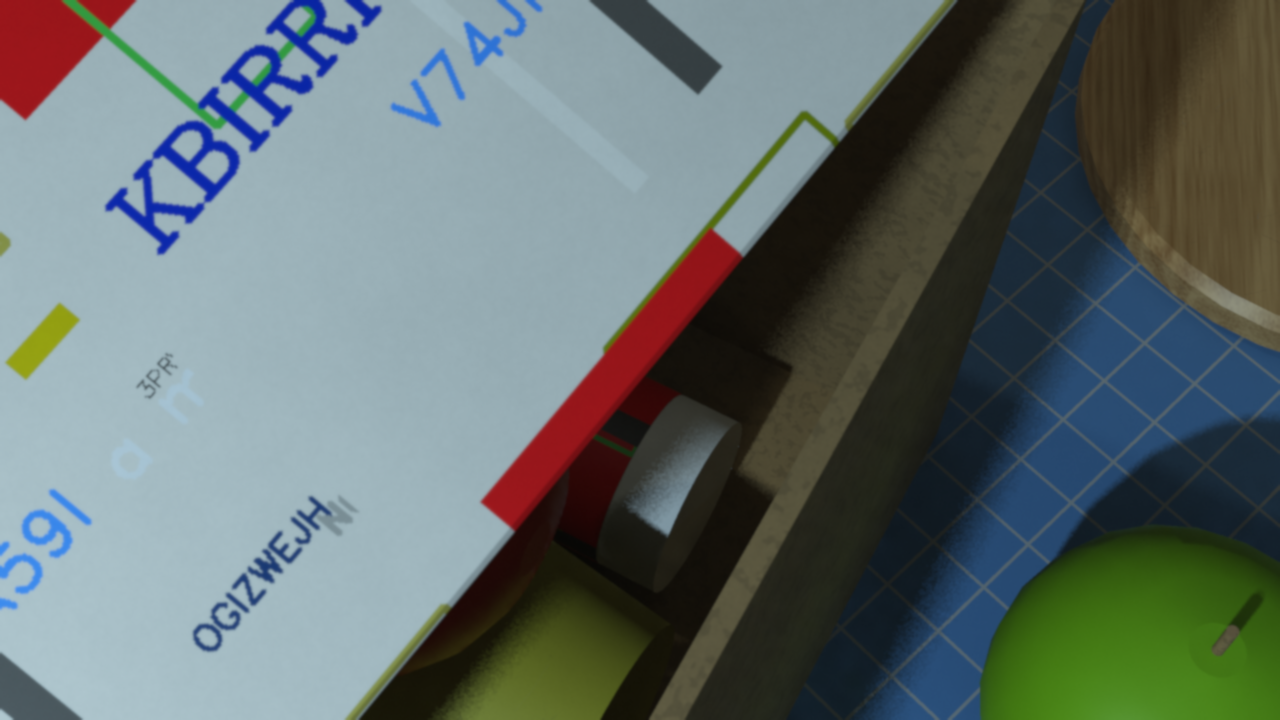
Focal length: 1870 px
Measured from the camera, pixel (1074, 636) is 0.381 m away.
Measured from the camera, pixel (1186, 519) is 0.467 m away.
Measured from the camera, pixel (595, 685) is 0.363 m away.
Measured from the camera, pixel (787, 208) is 0.423 m away.
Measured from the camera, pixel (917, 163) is 0.386 m away.
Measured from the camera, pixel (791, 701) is 0.430 m away.
